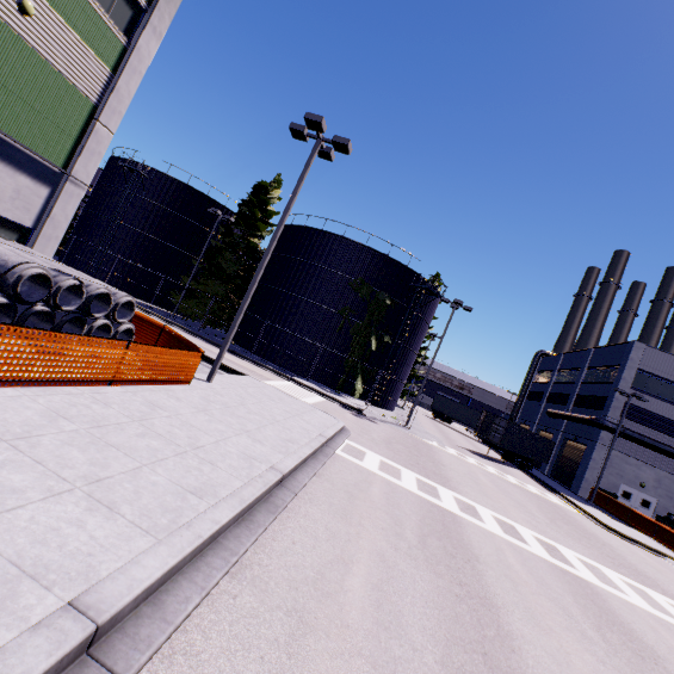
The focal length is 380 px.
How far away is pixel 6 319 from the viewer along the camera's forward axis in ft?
30.0

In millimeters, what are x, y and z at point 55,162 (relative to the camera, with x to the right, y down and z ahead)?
(-10880, -6736, 14134)

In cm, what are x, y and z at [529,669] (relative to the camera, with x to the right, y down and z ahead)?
(271, 470, 571)

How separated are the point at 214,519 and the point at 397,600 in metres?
3.03

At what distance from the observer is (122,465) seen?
18.1 feet

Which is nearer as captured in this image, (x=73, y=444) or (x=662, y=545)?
(x=73, y=444)

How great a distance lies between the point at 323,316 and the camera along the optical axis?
104 ft

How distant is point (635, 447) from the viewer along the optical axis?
35353mm

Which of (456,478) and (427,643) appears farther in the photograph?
(456,478)

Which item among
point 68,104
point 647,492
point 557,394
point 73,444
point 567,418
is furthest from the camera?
point 557,394

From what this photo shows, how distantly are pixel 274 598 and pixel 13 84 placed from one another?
16760mm

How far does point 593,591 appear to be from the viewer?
1061cm

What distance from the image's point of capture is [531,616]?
293 inches

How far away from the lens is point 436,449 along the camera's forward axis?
24987mm

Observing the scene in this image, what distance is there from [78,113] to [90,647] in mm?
17641

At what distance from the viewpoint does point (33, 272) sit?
910 centimetres

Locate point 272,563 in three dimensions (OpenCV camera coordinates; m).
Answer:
(-0.89, 3.10, 5.38)

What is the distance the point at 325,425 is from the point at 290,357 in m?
17.1

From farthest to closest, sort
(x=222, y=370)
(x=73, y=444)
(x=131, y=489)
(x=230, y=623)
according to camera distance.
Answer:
(x=222, y=370) → (x=73, y=444) → (x=131, y=489) → (x=230, y=623)

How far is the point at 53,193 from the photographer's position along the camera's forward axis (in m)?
14.5

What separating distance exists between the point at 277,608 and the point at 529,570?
8049 millimetres

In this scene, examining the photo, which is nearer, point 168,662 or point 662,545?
point 168,662

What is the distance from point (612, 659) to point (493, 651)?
3308 millimetres
